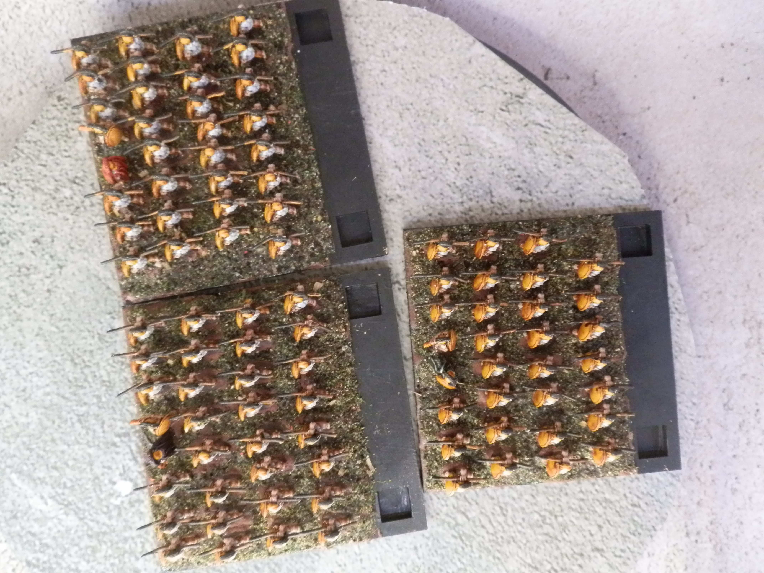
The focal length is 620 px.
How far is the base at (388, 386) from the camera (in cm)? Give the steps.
Opposite edges: (366, 271), (404, 532)
True span ≈ 6.1 cm
Span in pixels = √((404 − 366)² + (532 − 271)²) = 264 px
Distance from the camera = focal length × true span ÷ span in pixels = 620 × 6.1 ÷ 264 = 14.3 cm
